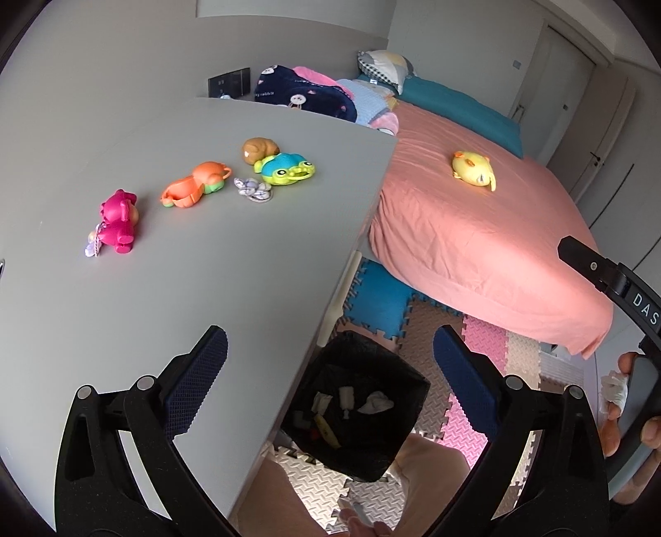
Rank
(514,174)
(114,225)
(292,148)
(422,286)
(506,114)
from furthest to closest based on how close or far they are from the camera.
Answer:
(506,114), (514,174), (422,286), (292,148), (114,225)

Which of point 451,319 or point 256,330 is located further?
point 451,319

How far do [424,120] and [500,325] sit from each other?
1273mm

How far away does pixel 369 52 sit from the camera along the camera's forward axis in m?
1.384

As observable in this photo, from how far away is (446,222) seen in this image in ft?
2.627

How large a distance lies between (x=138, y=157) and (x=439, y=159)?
1.111m

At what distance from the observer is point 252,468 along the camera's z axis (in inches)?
4.47

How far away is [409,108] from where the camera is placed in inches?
57.32

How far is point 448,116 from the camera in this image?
1.510 metres

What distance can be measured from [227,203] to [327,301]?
5.73 inches

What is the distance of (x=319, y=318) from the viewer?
0.607ft

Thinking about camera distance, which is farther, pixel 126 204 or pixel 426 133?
pixel 426 133

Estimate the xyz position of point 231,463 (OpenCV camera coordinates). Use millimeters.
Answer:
(-62, 123, 112)

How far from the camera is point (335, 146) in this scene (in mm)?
347

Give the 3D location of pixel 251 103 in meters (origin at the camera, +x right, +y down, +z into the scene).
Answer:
(-0.168, -0.334, 0.436)

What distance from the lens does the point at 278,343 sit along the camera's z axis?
0.168 meters

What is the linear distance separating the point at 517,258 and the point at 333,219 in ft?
2.809
